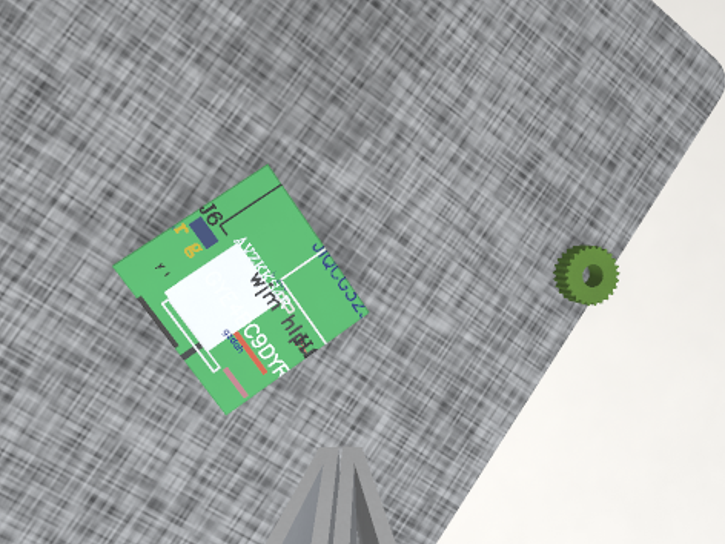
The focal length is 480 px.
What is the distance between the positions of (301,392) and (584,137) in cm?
23.9

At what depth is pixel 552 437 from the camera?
0.320 metres

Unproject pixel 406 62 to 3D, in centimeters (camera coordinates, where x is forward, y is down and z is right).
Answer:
(28.0, -12.5, 2.6)

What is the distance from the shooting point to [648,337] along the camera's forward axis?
0.326m

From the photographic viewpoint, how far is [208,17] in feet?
0.847

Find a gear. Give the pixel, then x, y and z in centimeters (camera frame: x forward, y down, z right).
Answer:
[596,278], at (30.6, 0.4, 14.9)

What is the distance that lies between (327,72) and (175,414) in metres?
0.214

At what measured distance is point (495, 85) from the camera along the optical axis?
0.291m

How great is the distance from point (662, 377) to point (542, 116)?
0.641 ft

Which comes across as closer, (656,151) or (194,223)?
(194,223)

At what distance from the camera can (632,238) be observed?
31.7 centimetres

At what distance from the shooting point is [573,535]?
0.329m

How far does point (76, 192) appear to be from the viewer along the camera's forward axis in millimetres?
255

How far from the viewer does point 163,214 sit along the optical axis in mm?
264

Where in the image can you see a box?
[243, 289]

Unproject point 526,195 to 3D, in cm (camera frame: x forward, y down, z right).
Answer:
(30.1, -4.9, 10.4)

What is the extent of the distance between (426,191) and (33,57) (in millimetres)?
225
